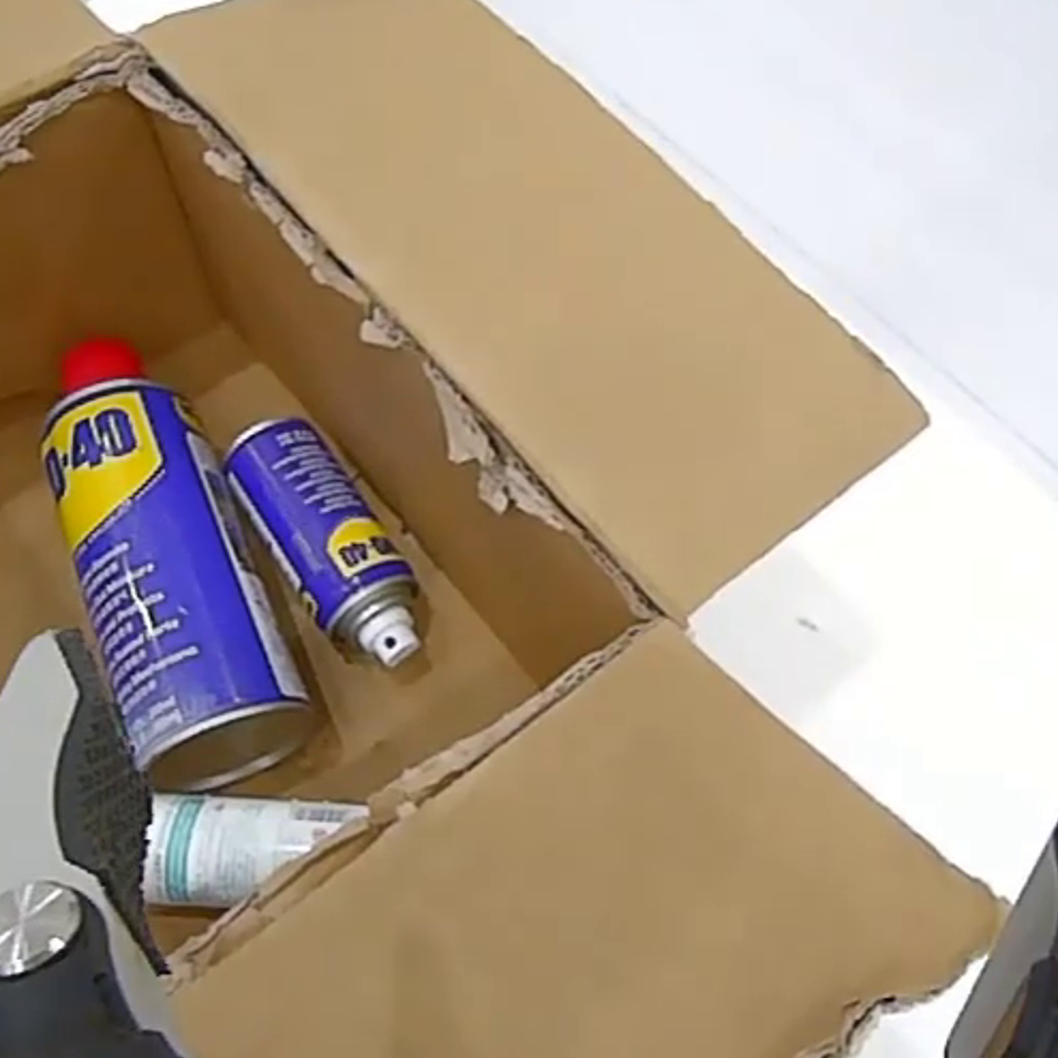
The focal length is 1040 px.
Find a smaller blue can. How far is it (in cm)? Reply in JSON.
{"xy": [326, 542], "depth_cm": 42.1}
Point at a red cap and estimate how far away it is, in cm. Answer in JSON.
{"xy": [103, 365], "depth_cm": 44.3}
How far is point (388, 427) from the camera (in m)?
0.405
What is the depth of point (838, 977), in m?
0.268
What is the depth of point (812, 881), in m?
0.278
